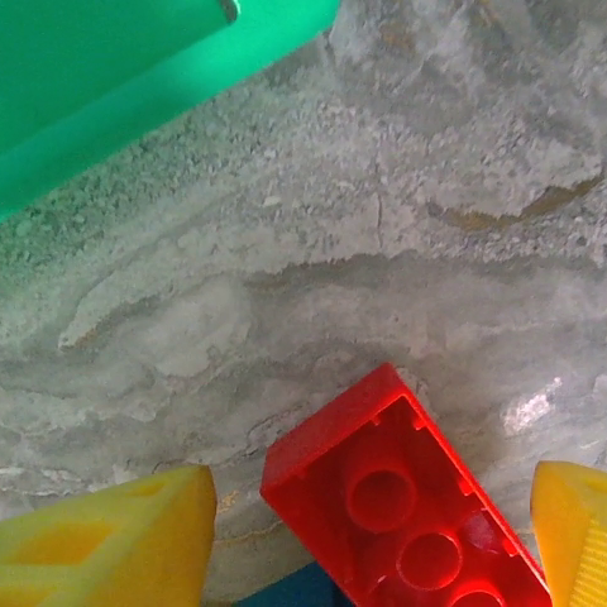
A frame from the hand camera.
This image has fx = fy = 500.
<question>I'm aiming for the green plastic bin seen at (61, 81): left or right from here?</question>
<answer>left</answer>
